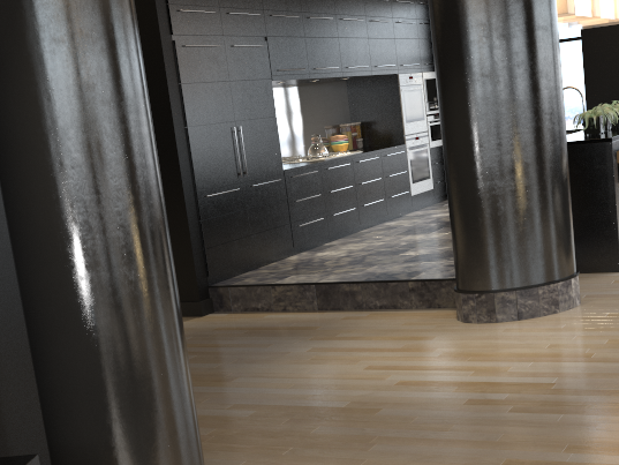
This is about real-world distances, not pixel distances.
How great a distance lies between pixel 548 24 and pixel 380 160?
484 cm

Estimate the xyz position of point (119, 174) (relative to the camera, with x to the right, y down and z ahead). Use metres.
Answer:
(-0.64, -0.19, 3.49)

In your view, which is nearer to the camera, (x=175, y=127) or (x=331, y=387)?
(x=331, y=387)

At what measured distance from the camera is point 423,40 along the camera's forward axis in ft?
41.6

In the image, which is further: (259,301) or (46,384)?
(259,301)

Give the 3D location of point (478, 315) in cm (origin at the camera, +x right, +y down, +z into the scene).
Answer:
(115, 56, 682)

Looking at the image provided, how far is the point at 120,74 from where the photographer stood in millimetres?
3497

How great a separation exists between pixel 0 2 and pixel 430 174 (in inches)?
379

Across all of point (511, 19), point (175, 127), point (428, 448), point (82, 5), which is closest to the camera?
point (82, 5)

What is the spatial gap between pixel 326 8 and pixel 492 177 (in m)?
4.40

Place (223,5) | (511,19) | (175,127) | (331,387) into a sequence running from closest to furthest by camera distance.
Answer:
(331,387) < (511,19) < (175,127) < (223,5)

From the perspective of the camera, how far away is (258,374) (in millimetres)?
6213

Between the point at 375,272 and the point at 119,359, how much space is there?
474cm

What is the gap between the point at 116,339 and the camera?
11.5 ft

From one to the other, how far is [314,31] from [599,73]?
3991mm

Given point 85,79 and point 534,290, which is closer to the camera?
point 85,79

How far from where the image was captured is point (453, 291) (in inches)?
292

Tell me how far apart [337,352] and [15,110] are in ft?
11.5

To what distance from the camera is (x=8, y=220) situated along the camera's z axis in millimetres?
3578

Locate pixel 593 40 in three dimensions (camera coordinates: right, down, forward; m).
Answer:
(3.41, -2.29, 12.24)

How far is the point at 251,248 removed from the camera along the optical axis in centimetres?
905

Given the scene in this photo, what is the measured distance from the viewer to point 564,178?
6.87 metres

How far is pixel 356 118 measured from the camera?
12.3 metres
